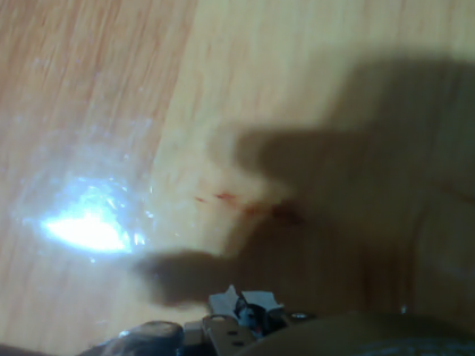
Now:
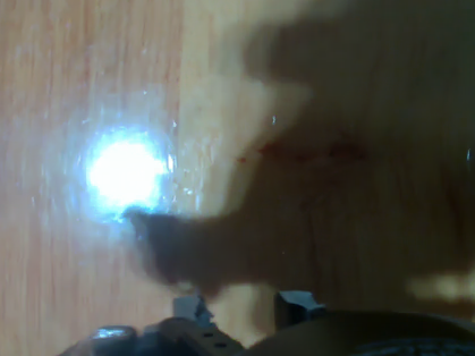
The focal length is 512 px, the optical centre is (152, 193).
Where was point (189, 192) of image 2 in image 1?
[150, 215]
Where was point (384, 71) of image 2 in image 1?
[330, 158]
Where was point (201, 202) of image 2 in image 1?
[158, 225]
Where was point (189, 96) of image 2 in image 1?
[169, 135]
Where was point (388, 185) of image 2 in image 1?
[313, 252]
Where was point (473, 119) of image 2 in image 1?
[392, 215]
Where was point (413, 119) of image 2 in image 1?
[345, 203]
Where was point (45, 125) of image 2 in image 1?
[42, 126]
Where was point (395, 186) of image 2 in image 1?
[319, 254]
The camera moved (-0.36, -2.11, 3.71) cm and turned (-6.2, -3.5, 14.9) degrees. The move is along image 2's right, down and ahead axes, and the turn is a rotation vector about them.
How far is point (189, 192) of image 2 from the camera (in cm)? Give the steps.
In image 1: (150, 215)
Lens distortion: small
Corrected for the turn = (150, 215) rotated by (6.2, 3.5, -14.9) degrees = (180, 156)
Disparity in y = 156 - 192 = -36 px
Pixels from centre = 156 - 193 = -37 px
Depth = (focal length * move down - pixels from centre * move ahead) / disparity = (512 * (-2.11) - (-37) * 3.71) / (-36) = (-1080.32 - (-137.27)) / (-36) = -943.05 / (-36) = 26.2 cm
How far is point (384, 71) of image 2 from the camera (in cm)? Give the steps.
In image 1: (330, 158)
Lens distortion: small
Corrected for the turn = (330, 158) rotated by (6.2, 3.5, -14.9) degrees = (346, 50)
Disparity in x = 346 - 384 = -38 px
Pixels from centre = 346 - 152 = 194 px
Depth = (focal length * move right - pixels from centre * move ahead) / disparity = (512 * (-0.36) - 194 * 3.71) / (-38) = (-184.32 - 719.74) / (-38) = -904.06 / (-38) = 23.8 cm
